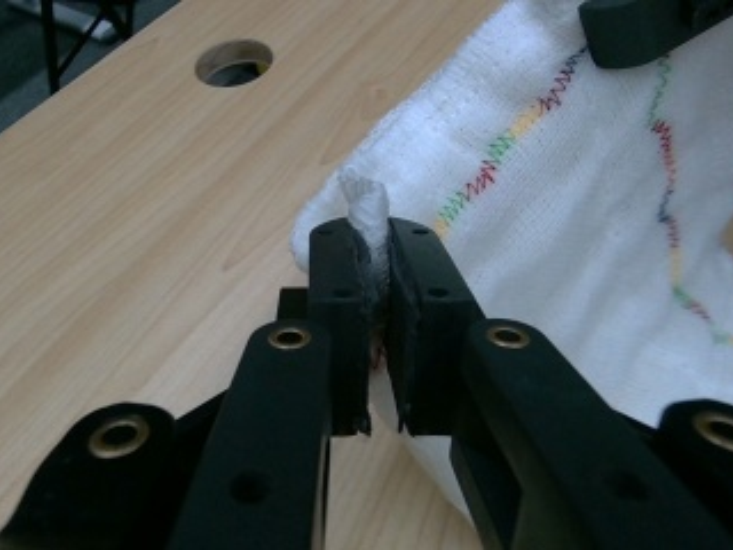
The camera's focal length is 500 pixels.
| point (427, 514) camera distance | 16.5 centimetres |
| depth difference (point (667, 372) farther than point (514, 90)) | 5.8 centimetres |
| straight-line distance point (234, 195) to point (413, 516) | 16.6 centimetres |
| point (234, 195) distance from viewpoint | 24.6 centimetres |
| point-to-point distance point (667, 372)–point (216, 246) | 18.7 centimetres |
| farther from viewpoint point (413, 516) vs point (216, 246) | point (216, 246) |
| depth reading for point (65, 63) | 116.8 centimetres |
